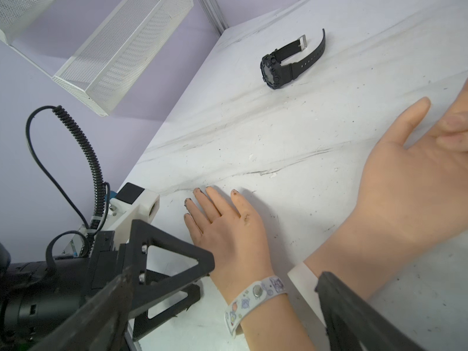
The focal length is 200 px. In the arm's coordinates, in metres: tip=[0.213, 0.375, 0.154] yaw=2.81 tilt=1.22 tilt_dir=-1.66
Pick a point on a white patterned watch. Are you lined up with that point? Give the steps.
White patterned watch: at (267, 288)
Where the gripper would land if lowered vertically: (289, 309)
Gap right in the image: about -0.013 m
Gap up in the image: about 0.014 m
Image right, in the arm's axes = (cos(yaw), sin(yaw)) = (cos(2.81), sin(2.81)) = (-0.946, 0.326)
Image up, in the arm's axes = (-sin(yaw), cos(yaw)) = (-0.326, -0.946)
Move = gap right * image right + gap up * image up = -0.013 * (-0.946, 0.326) + 0.014 * (-0.326, -0.946) = (0.008, -0.017) m
Target = tip + move = (0.213, 0.375) + (0.008, -0.017) = (0.221, 0.358) m
Distance to move = sqrt(0.008^2 + (-0.017)^2) = 0.019 m
Lined up (within 0.02 m)? 0.019 < 0.02, so yes
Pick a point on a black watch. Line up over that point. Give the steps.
Black watch: at (279, 75)
Where the gripper would land if lowered vertically: (289, 309)
Gap right in the image: about 0.049 m, ignoring height (the point only appears left of the landing spot because of the viewpoint)
Gap up in the image: about 0.308 m
Image right, in the arm's axes = (cos(yaw), sin(yaw)) = (cos(2.81), sin(2.81)) = (-0.946, 0.326)
Image up, in the arm's axes = (-sin(yaw), cos(yaw)) = (-0.326, -0.946)
Move = gap right * image right + gap up * image up = 0.049 * (-0.946, 0.326) + 0.308 * (-0.326, -0.946) = (-0.147, -0.275) m
Target = tip + move = (0.213, 0.375) + (-0.147, -0.275) = (0.066, 0.100) m
Distance to move = sqrt((-0.147)^2 + (-0.275)^2) = 0.312 m
Lined up to begin with (within 0.02 m)? 0.312 >= 0.02, so no
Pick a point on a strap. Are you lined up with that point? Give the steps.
Strap: at (300, 66)
Where the gripper would land if lowered vertically: (289, 309)
Gap right in the image: about 0.083 m
Gap up in the image: about 0.315 m
Image right, in the arm's axes = (cos(yaw), sin(yaw)) = (cos(2.81), sin(2.81)) = (-0.946, 0.326)
Image up, in the arm's axes = (-sin(yaw), cos(yaw)) = (-0.326, -0.946)
Move = gap right * image right + gap up * image up = 0.083 * (-0.946, 0.326) + 0.315 * (-0.326, -0.946) = (-0.181, -0.271) m
Target = tip + move = (0.213, 0.375) + (-0.181, -0.271) = (0.032, 0.104) m
Distance to move = sqrt((-0.181)^2 + (-0.271)^2) = 0.326 m
Lined up (within 0.02 m)? 0.326 >= 0.02, so no
